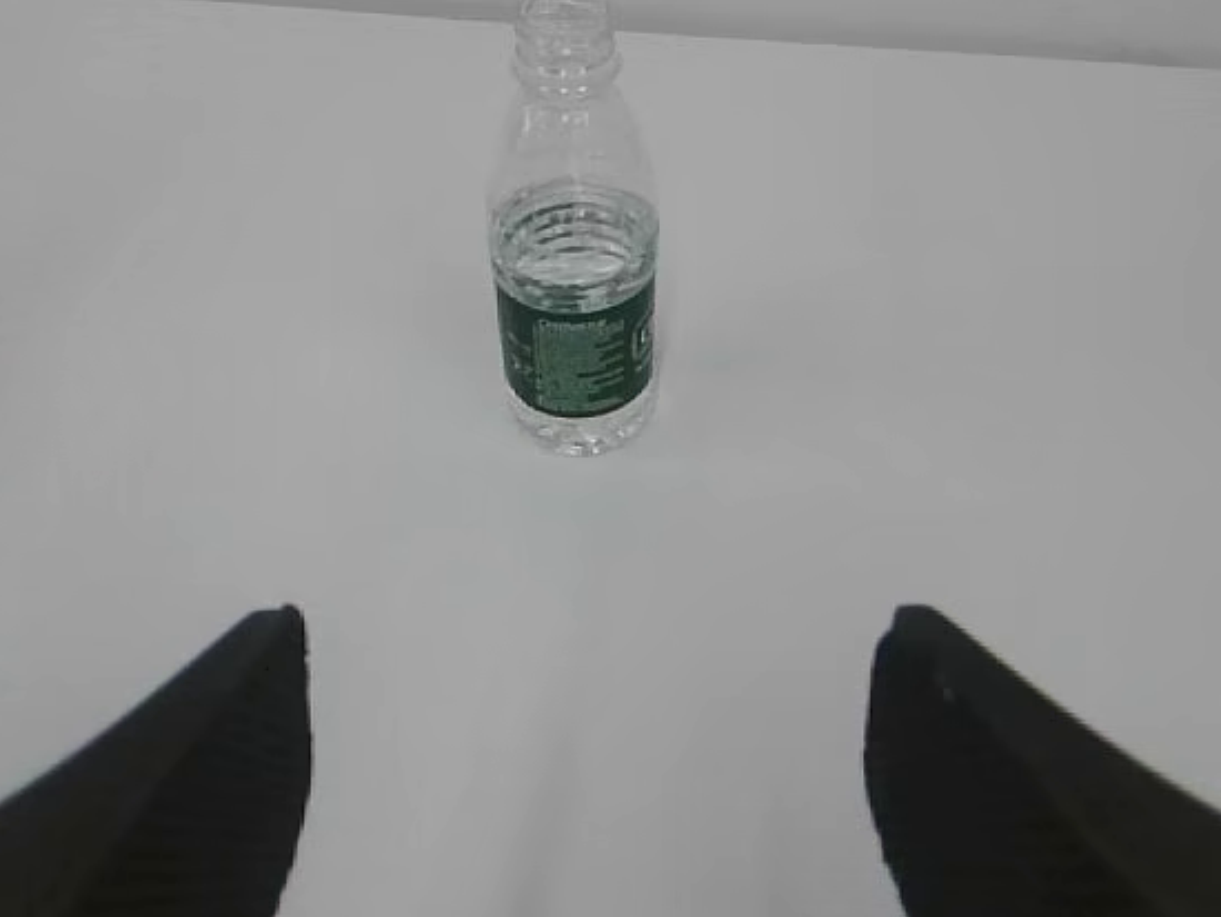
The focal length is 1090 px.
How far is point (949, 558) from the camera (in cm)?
39.1
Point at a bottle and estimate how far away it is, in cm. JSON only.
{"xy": [571, 185], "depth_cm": 35.3}
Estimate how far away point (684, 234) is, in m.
0.516
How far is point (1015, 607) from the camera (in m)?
0.377
